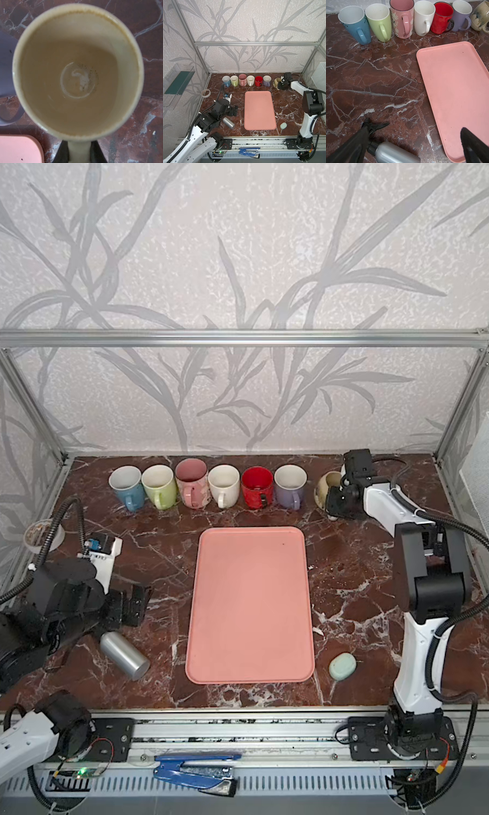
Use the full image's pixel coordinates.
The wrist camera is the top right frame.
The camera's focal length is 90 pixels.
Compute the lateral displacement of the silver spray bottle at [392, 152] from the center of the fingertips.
left by 5.6cm
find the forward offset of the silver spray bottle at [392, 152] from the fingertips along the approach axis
7.2cm
